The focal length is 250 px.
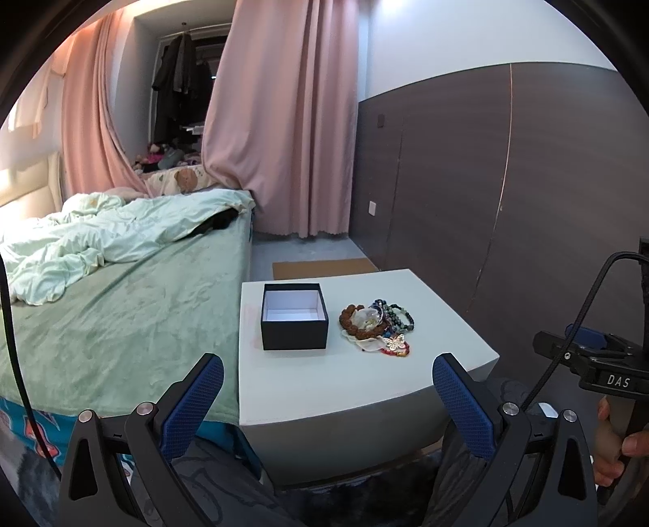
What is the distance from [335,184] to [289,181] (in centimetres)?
36.0

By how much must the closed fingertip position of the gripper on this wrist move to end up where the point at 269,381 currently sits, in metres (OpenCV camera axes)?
(-0.083, 0.110, 0.206)

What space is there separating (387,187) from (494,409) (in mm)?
1555

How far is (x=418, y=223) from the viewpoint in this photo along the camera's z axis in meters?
1.176

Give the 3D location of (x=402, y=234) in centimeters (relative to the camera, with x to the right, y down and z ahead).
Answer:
(42.9, -26.2, 133.8)

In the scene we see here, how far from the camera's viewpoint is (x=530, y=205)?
55.0 centimetres

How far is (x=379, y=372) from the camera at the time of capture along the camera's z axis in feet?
1.193

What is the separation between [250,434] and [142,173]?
2.448m

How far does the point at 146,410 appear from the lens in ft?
0.197

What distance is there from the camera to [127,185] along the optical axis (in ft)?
4.627

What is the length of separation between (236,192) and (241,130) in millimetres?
806

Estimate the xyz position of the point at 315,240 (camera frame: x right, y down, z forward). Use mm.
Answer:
(-90, -355, 2120)

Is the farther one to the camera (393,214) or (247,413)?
(393,214)

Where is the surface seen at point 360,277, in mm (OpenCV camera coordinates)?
(86, -11, 630)

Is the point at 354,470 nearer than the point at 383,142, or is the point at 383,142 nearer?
the point at 354,470

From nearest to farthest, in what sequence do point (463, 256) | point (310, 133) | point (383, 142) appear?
point (463, 256) < point (383, 142) < point (310, 133)

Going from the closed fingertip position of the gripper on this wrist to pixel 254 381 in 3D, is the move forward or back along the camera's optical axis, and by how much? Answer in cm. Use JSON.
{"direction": "forward", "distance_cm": 20.2}

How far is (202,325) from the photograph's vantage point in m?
0.432

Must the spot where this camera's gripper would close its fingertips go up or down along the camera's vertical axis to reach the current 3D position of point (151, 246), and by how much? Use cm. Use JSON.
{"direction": "up", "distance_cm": 15.8}

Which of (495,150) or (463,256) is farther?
(463,256)

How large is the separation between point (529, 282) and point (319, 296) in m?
0.661

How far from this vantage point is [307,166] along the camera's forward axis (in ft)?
5.654

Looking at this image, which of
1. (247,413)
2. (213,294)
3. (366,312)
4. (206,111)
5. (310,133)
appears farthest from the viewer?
(206,111)

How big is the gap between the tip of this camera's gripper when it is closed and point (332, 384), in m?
0.238

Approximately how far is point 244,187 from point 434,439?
1864mm

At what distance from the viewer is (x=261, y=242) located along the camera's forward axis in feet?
6.563

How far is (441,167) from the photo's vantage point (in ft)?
3.078
